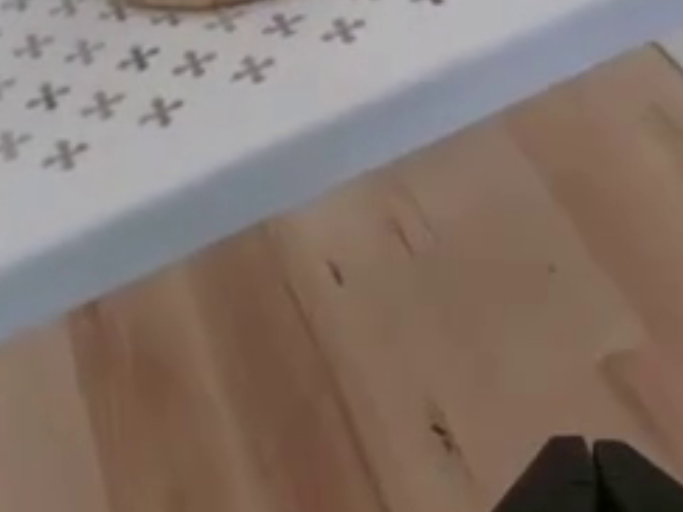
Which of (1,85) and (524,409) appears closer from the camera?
(1,85)

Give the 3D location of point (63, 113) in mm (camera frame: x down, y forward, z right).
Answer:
(-22, 157, -43)

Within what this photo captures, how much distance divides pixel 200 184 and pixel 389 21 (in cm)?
4.1

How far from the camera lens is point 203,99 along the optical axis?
0.151 meters

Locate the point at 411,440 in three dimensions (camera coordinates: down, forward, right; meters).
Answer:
(0.056, 0.275, 0.022)

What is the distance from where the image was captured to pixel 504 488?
25.6cm

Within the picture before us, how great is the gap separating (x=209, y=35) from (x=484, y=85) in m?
0.048

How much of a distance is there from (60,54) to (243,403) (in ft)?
0.511

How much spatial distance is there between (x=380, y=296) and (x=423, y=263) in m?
0.019

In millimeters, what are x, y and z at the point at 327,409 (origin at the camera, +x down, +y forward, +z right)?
(48, 290, -4)

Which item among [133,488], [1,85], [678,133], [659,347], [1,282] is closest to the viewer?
[1,282]

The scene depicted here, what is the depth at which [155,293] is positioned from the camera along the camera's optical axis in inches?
13.38

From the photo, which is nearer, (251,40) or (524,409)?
(251,40)

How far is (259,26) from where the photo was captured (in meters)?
0.158

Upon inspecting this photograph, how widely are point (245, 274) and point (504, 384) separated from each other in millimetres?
106

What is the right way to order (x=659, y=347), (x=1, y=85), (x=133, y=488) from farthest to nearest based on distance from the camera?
(x=133, y=488) → (x=659, y=347) → (x=1, y=85)

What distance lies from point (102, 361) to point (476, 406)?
13.1cm

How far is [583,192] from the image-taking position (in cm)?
31.6

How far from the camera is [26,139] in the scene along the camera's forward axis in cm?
15.6

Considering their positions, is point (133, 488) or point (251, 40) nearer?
point (251, 40)

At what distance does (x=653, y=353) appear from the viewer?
270 millimetres

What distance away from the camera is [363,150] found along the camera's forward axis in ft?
0.474

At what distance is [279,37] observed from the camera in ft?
0.510
